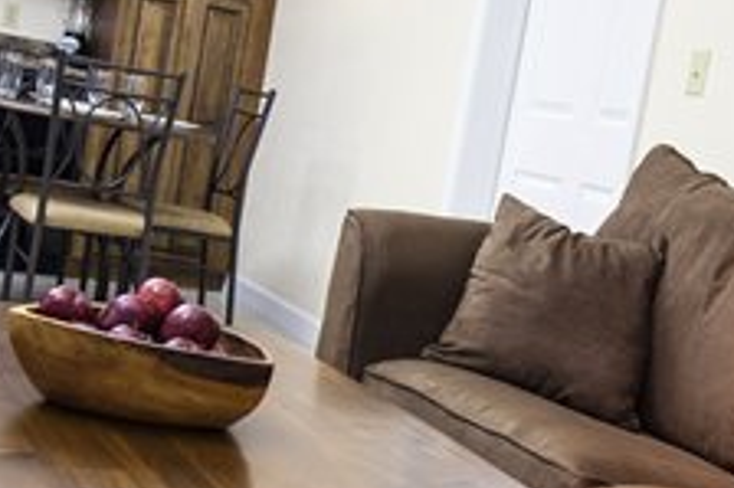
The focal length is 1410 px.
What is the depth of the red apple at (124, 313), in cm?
170.7
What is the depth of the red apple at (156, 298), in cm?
173.6
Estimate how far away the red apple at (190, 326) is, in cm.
172.5
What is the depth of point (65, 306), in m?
1.703
